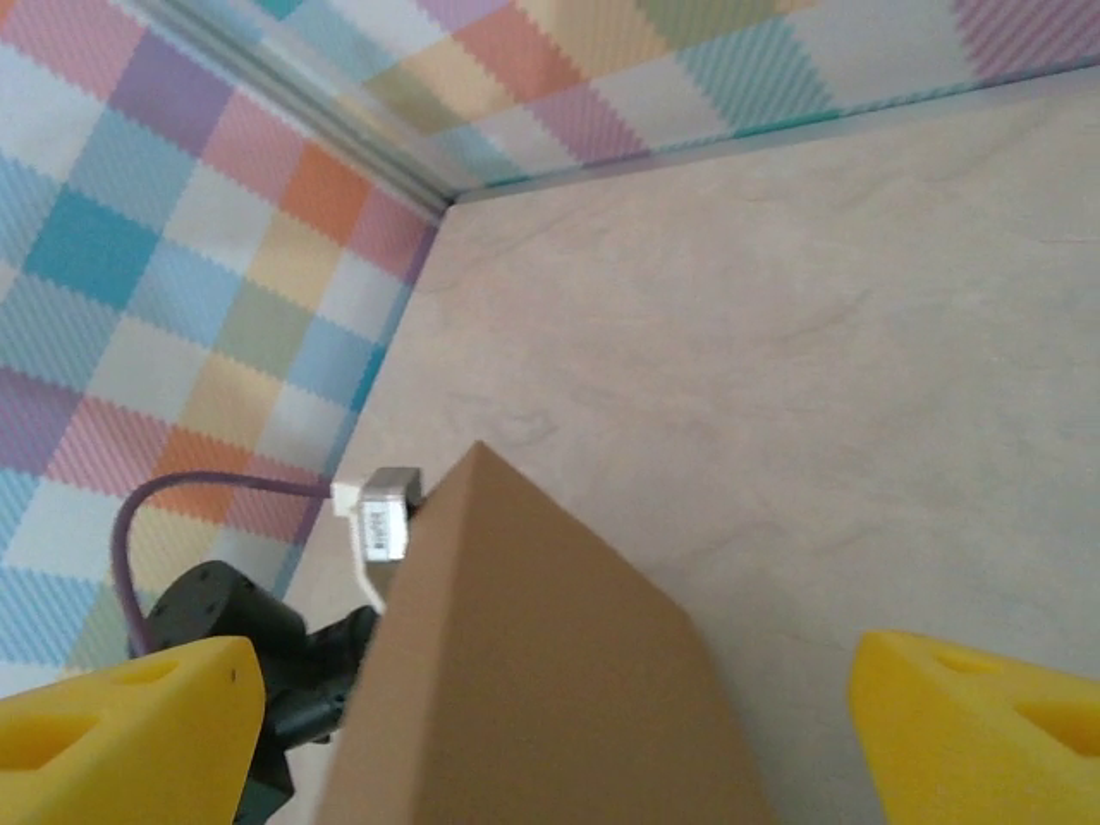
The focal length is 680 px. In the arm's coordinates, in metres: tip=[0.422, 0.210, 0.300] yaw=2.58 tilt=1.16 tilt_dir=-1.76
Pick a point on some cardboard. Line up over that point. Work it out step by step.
Cardboard: pixel (537, 688)
Where the gripper would land: (999, 776)
Error right in the picture: about -0.079 m
Error up in the picture: about 0.018 m
Picture right, in the arm's axes = (cos(yaw), sin(yaw)) = (cos(2.58), sin(2.58)) = (-0.846, 0.533)
Picture up, in the arm's axes = (-sin(yaw), cos(yaw)) = (-0.533, -0.846)
Move = error right * picture right + error up * picture up = -0.079 * (-0.846, 0.533) + 0.018 * (-0.533, -0.846) = (0.057, -0.057) m
Goal = tip + move = (0.422, 0.210) + (0.057, -0.057) = (0.479, 0.153) m
Length of the move = sqrt(0.057^2 + (-0.057)^2) = 0.081 m
Lined up before the move (within 0.02 m)? 0.081 >= 0.02, so no
